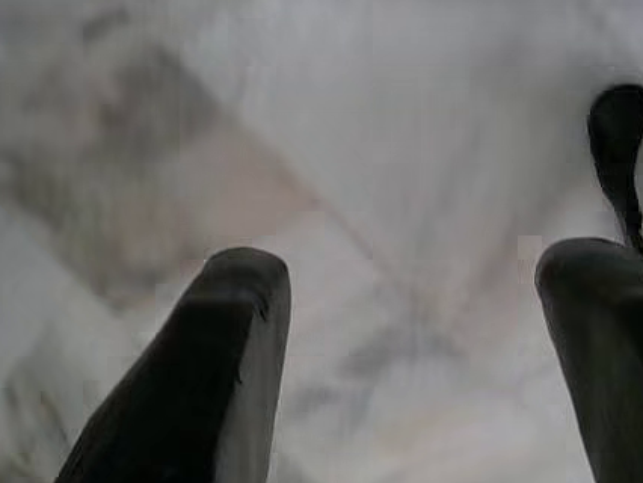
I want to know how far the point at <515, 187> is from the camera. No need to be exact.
Around 60 centimeters.
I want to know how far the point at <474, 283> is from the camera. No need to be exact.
Around 65 centimeters.
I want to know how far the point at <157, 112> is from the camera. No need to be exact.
Around 69 centimeters.
